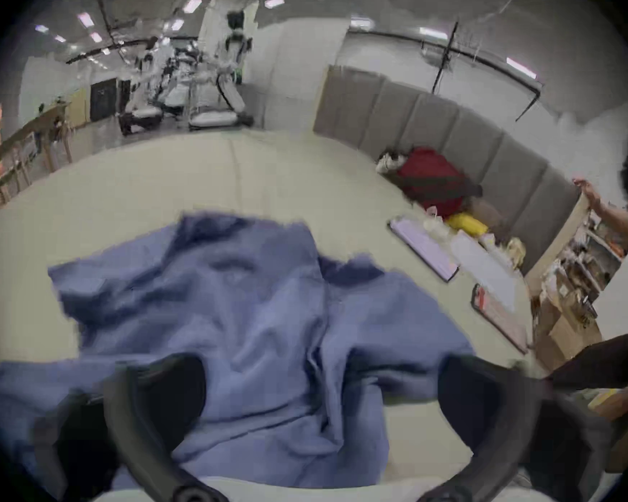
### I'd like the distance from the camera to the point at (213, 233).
Approximately 215 millimetres.

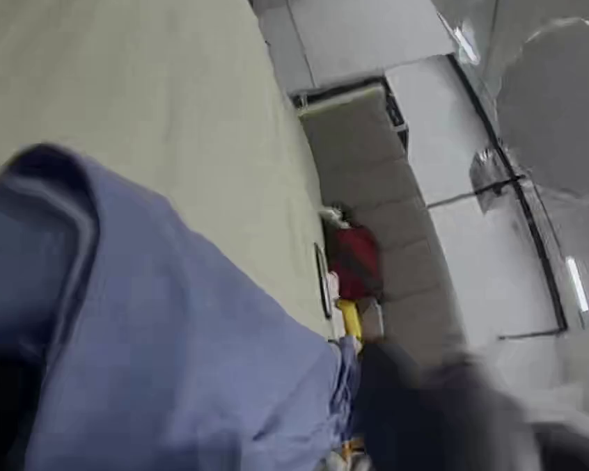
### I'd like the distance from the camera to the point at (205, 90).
Approximately 307 millimetres.

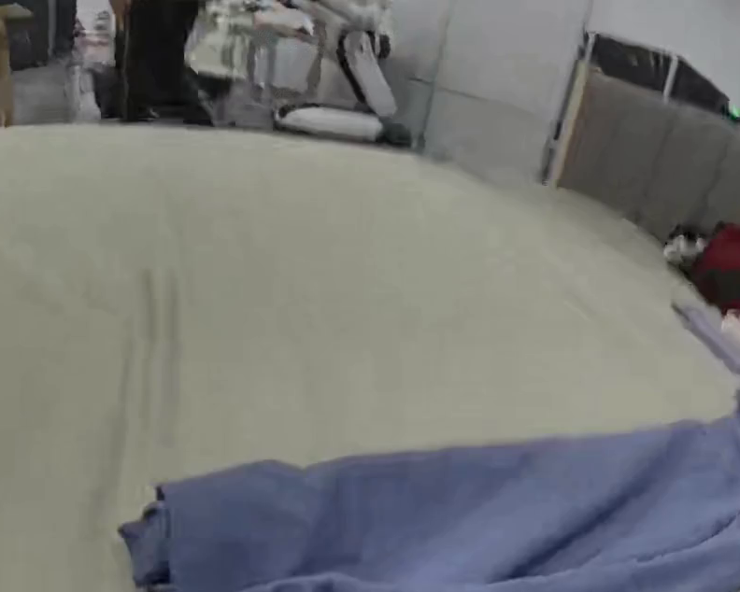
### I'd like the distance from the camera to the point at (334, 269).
Approximately 518 millimetres.

